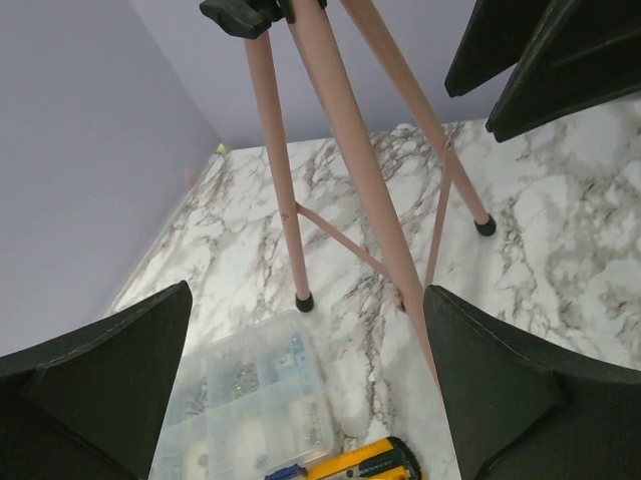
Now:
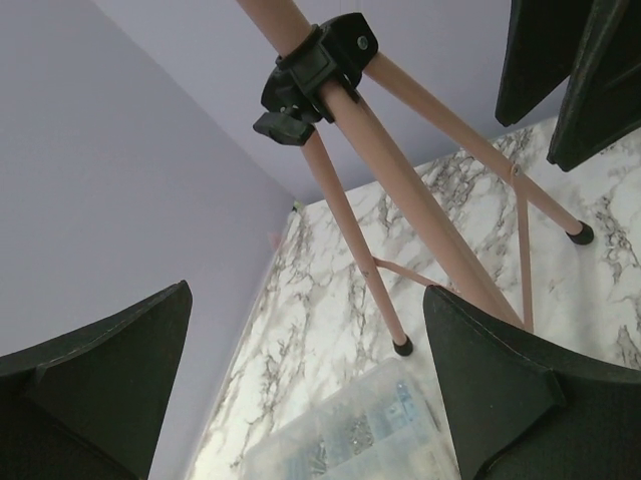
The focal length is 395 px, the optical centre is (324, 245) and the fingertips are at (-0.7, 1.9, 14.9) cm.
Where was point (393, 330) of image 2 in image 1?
[299, 284]
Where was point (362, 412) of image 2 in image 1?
[251, 360]
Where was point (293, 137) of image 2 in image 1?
[245, 26]
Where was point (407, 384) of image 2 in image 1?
[302, 338]
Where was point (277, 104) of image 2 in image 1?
out of view
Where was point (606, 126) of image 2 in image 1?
[543, 105]
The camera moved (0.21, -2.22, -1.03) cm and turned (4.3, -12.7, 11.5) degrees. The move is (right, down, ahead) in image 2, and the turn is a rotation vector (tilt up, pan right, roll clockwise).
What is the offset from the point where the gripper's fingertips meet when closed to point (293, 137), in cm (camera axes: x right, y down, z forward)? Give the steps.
Same point in image 1: (245, 26)
Lens distortion: small
Corrected for the turn = (245, 26) rotated by (-4.3, 12.7, -11.5) degrees = (298, 79)
Disparity in y = 79 - 137 = -58 px
Pixels from centre = 79 - 245 = -166 px
Depth = (focal length × move down - pixels from centre × move ahead) / disparity = (395 × (-2.22) - (-166) × (-1.03)) / (-58) = (-876.9 - 170.98) / (-58) = -1047.88 / (-58) = 18.1 cm
Right of the camera = (x - centre x) × depth / focal length = (293 - 324) × 18.1 / 395 = -1.4 cm
Down from the camera = (y - centre y) × depth / focal length = (137 - 245) × 18.1 / 395 = -4.9 cm
From the fingertips = (right, down, depth) - fingertips = (-1.4, -4.9, 18.1) - (-0.7, 1.9, 14.9) = (-0.7, -6.8, 3.2) cm
Is that point where the fingertips would close? no
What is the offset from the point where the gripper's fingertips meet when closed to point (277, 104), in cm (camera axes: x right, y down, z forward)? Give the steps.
Same point in image 1: out of view, so can't triangulate
Depth ≈ 19.0 cm
Right of the camera = (x - centre x) × depth / focal length = (277 - 324) × 19.0 / 395 = -2.3 cm
Down from the camera = (y - centre y) × depth / focal length = (104 - 245) × 19.0 / 395 = -6.8 cm
From the fingertips = (right, down, depth) - fingertips = (-2.3, -6.8, 19.0) - (-0.7, 1.9, 14.9) = (-1.6, -8.7, 4.1) cm
Is that point where the fingertips would close? no
